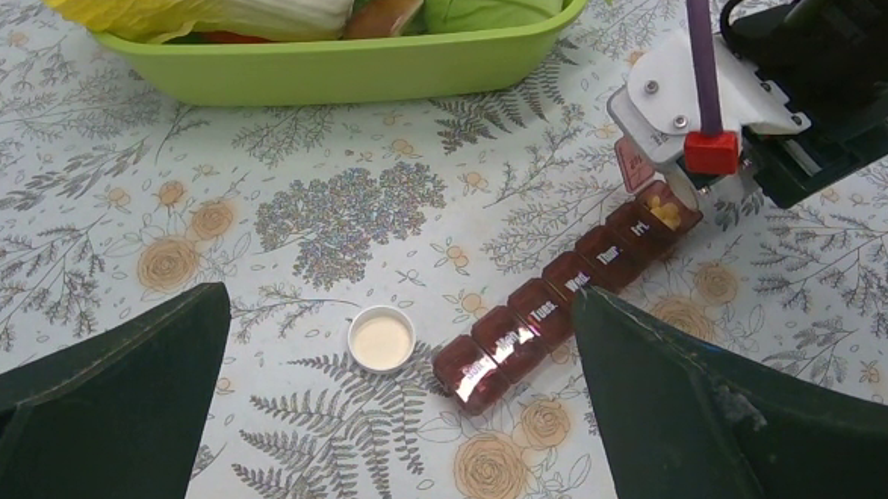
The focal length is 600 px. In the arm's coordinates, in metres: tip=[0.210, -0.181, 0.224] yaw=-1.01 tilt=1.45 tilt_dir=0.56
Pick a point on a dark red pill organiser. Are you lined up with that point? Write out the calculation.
Dark red pill organiser: at (515, 336)
Going straight down, the gripper lands at: (396, 464)
Offset right in the picture: about 0.065 m
Offset up in the picture: about 0.064 m
Picture right, in the arm's axes = (cos(yaw), sin(yaw)) = (cos(-1.01), sin(-1.01)) = (0.532, -0.847)
Picture up, in the arm's axes = (-sin(yaw), cos(yaw)) = (0.847, 0.532)
Move = offset right * picture right + offset up * picture up = 0.065 * (0.532, -0.847) + 0.064 * (0.847, 0.532) = (0.089, -0.021) m
Target = tip + move = (0.210, -0.181) + (0.089, -0.021) = (0.299, -0.202) m
Length of the move = sqrt(0.089^2 + (-0.021)^2) = 0.091 m
Lined up (within 0.02 m)? 0.091 >= 0.02, so no
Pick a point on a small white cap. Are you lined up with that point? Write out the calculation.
Small white cap: at (380, 331)
Going straight down, the gripper lands at: (396, 464)
Offset right in the picture: about -0.011 m
Offset up in the picture: about 0.076 m
Picture right, in the arm's axes = (cos(yaw), sin(yaw)) = (cos(-1.01), sin(-1.01)) = (0.532, -0.847)
Picture up, in the arm's axes = (-sin(yaw), cos(yaw)) = (0.847, 0.532)
Move = offset right * picture right + offset up * picture up = -0.011 * (0.532, -0.847) + 0.076 * (0.847, 0.532) = (0.059, 0.050) m
Target = tip + move = (0.210, -0.181) + (0.059, 0.050) = (0.269, -0.131) m
Length of the move = sqrt(0.059^2 + 0.050^2) = 0.077 m
Lined up (within 0.02 m)? 0.077 >= 0.02, so no
